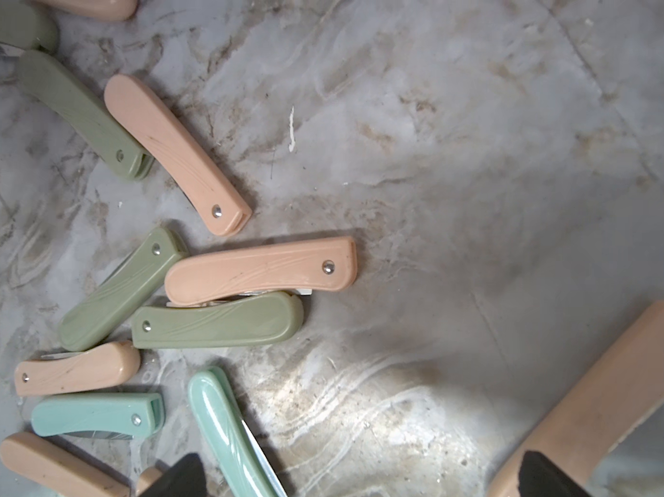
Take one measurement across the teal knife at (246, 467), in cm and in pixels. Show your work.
Physical size ≈ 2.1 cm
Edges: (225, 478), (265, 458)
Size in pixels = √((265 − 225)² + (478 − 458)²) = 45 px
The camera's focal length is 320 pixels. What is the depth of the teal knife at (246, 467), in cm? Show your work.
Depth = focal length × physical size / size in pixels = 320 × 2.1 / 45 = 14.9 cm
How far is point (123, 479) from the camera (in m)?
0.19
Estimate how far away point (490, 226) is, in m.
0.13
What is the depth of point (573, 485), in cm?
7.8
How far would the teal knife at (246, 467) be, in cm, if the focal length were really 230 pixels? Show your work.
Depth = focal length × physical size / size in pixels = 230 × 2.1 / 45 = 10.7 cm
